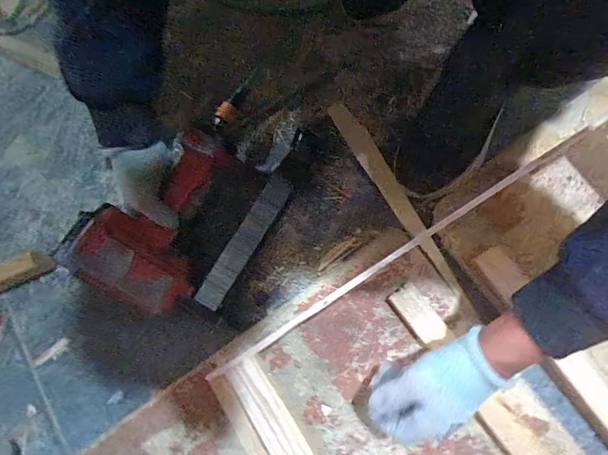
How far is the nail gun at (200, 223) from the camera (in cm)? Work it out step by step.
Opposite edges: (287, 108), (152, 313)
Physical span ≈ 32.8 cm
Span in pixels = √((287 - 152)² + (313 - 108)²) = 245 px
Focal length ≈ 370 px
Distance = focal length × physical span / span in pixels = 370 × 32.8 / 245 = 49.5 cm
